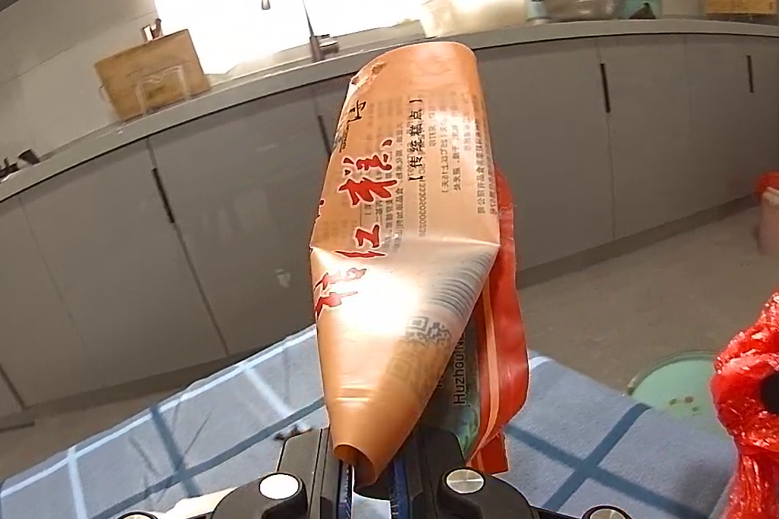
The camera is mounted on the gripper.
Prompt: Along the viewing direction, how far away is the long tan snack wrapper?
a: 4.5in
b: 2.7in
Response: a

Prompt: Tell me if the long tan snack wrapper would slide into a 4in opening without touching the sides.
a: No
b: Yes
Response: b

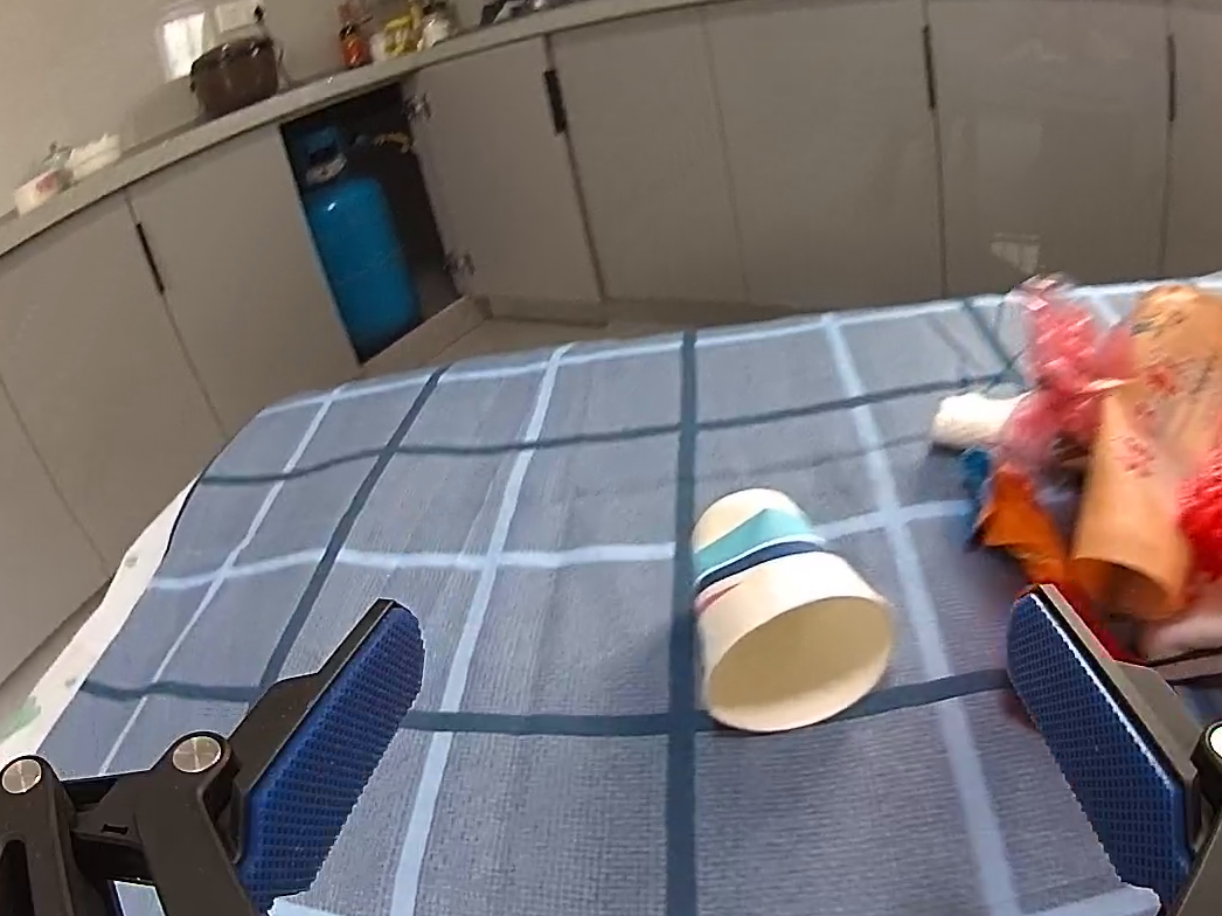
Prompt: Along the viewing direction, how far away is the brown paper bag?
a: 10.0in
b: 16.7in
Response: a

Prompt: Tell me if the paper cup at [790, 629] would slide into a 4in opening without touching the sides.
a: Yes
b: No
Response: a

